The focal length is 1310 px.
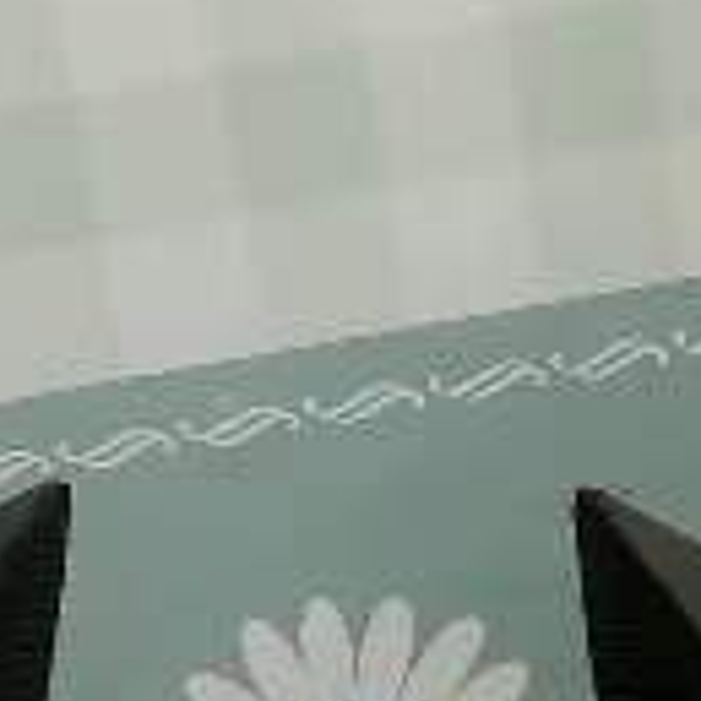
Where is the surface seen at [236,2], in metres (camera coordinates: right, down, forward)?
(-0.029, -0.090, 0.336)

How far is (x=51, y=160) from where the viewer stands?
13.34 inches

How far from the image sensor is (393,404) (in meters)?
0.355

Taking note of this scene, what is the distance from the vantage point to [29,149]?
13.31 inches

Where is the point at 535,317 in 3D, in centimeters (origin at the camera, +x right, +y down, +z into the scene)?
(5.0, -0.9, 35.4)

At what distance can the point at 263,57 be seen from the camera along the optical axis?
1.110 ft

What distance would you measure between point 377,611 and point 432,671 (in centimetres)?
2.3

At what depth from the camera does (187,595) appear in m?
0.358

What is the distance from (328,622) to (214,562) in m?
0.036

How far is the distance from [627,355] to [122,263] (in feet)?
0.456

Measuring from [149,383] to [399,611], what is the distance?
0.094 metres

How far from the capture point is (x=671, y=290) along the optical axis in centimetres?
35.6

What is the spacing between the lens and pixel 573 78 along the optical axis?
0.345 m

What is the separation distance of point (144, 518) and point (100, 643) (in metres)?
0.037

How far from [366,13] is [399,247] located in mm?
62

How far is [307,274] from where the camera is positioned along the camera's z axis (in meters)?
0.348

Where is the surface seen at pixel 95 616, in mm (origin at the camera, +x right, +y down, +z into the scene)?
(-70, 73, 357)

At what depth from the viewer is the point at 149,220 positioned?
0.343 m
